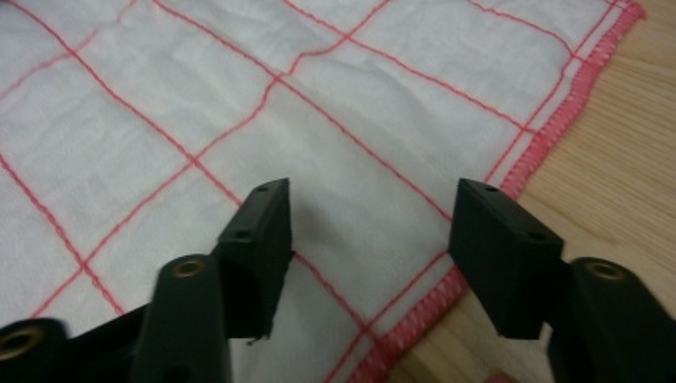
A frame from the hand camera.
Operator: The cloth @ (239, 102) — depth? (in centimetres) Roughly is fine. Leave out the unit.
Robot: 14
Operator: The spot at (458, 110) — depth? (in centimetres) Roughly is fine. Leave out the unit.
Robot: 13
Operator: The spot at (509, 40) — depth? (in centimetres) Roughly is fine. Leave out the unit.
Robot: 15
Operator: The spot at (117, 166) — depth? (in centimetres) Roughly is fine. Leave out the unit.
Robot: 13
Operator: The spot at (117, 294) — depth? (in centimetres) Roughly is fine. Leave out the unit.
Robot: 11
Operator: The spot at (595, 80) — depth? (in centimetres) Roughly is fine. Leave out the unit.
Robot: 14
